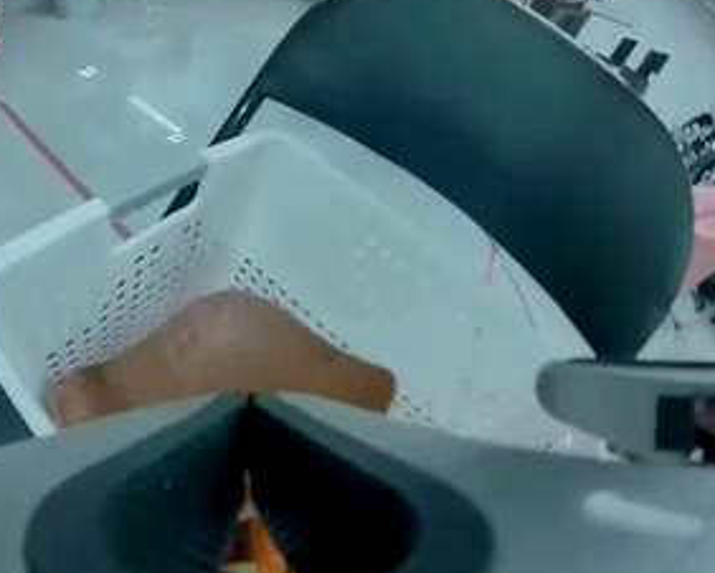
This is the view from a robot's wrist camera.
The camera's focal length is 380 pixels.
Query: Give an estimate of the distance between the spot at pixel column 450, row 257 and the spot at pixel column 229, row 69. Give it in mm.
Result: 1665
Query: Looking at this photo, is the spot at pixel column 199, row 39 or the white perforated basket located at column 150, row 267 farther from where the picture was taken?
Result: spot at pixel column 199, row 39
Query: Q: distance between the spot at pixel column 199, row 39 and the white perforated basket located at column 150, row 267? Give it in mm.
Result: 1874
